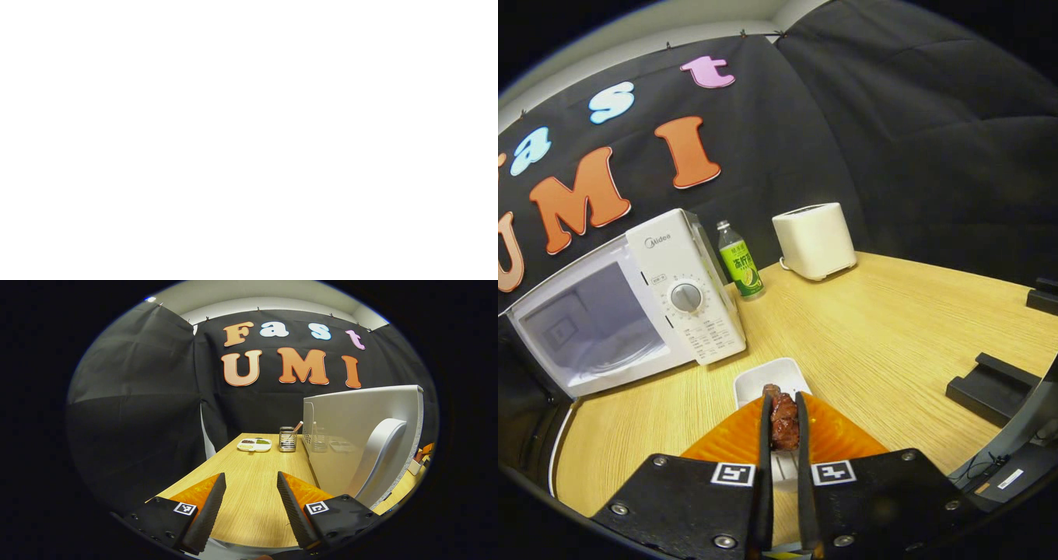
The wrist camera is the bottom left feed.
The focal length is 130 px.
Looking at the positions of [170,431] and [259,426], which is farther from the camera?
[259,426]

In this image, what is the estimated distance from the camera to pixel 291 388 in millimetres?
802

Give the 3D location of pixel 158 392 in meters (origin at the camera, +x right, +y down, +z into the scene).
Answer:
(-0.505, -0.183, 0.546)

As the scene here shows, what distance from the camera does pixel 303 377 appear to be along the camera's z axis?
764 millimetres

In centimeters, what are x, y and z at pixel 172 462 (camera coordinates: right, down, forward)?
(-49.9, 30.9, 67.2)

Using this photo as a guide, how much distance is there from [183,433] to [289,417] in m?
0.76

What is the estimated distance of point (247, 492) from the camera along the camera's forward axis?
0.863 ft

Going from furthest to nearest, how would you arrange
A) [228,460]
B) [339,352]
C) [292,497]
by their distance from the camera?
1. [339,352]
2. [228,460]
3. [292,497]

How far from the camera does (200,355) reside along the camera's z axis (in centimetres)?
86.0

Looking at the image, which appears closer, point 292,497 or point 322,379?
point 292,497

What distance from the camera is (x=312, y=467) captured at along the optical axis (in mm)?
338

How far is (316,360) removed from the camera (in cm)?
70.1

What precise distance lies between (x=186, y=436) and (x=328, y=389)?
3.580 feet

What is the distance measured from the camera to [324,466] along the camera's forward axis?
0.25 meters

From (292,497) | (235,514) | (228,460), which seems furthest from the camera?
(228,460)

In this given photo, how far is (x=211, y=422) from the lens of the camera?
1.02 m

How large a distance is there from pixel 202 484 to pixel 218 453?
1.421 feet

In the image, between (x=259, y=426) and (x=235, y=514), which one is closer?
(x=235, y=514)

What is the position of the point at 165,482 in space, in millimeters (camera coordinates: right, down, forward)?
(-536, 448, 581)

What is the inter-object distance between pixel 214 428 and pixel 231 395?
354mm

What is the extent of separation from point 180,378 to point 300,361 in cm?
84.9

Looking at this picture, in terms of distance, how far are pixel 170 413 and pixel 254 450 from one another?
54.4cm

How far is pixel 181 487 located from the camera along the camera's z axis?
248mm
